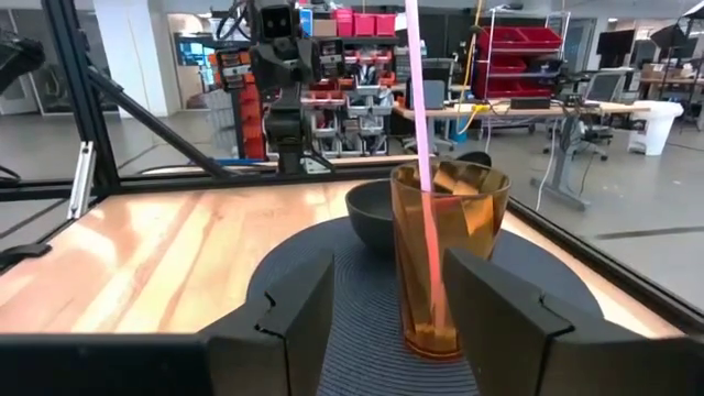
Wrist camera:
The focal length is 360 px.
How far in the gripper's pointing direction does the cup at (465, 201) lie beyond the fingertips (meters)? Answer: That'd be 0.126 m.
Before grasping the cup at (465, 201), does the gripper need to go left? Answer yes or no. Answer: No.
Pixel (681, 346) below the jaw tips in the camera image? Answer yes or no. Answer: Yes.
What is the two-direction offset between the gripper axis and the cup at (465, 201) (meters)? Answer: Shift 0.065 m to the right and 0.029 m down.
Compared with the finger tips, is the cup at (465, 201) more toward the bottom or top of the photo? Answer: The cup at (465, 201) is closer to the top edge than the finger tips.
